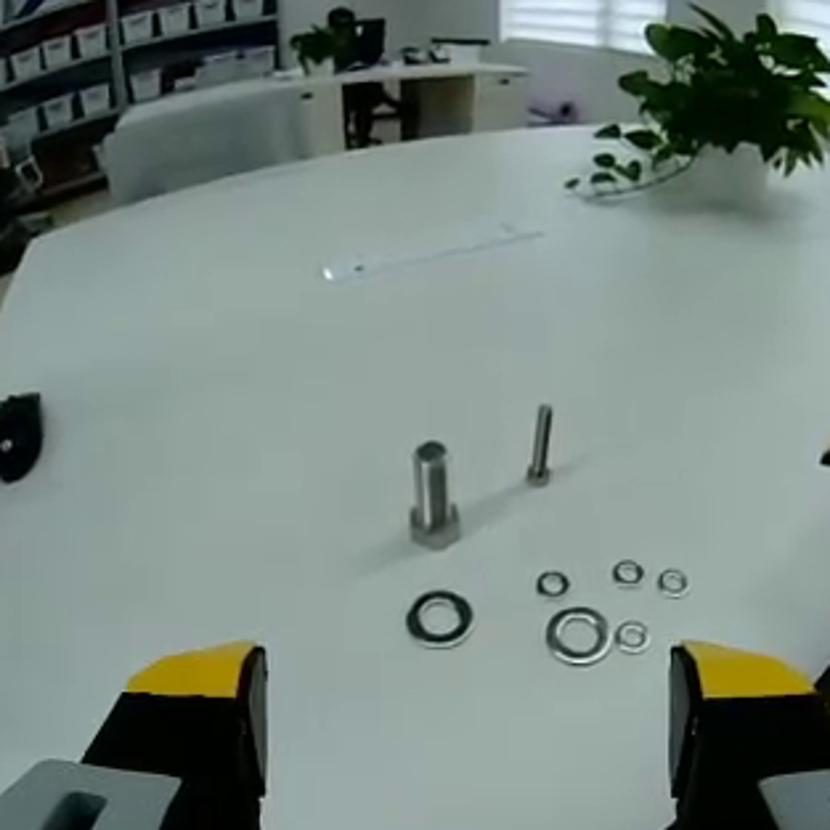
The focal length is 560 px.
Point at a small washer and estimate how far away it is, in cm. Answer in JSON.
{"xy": [555, 584], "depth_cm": 31.0}
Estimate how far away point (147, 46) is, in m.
3.288
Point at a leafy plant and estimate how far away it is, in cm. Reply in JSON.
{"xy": [722, 94], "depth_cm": 73.2}
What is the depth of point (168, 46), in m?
3.375
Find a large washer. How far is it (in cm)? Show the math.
Pixel: (436, 613)
Edge pixels: (407, 619), (473, 619)
Size in pixels = 473 - 407 = 66 px
Physical size ≈ 3.6 cm
Distance from the camera = focal length · physical size / size in pixels = 560 · 3.6 / 66 = 30.5 cm
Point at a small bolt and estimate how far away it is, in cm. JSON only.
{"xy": [539, 446], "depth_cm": 36.4}
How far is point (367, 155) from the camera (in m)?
1.077
